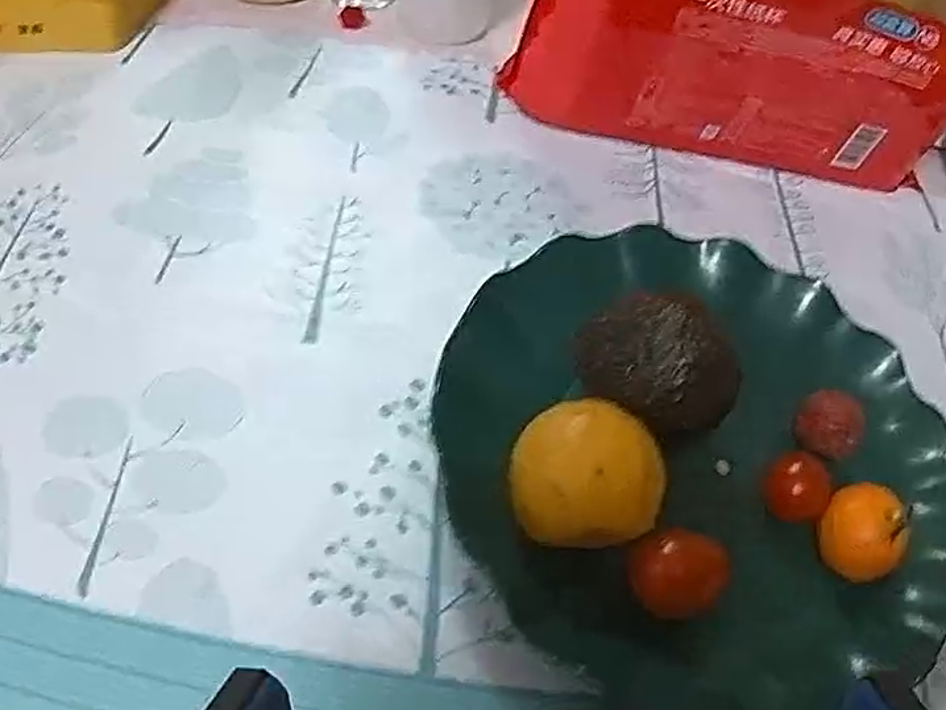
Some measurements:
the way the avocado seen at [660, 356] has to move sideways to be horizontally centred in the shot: left.
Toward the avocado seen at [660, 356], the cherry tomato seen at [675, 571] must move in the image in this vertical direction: up.
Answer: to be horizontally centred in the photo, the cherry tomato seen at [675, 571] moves left.
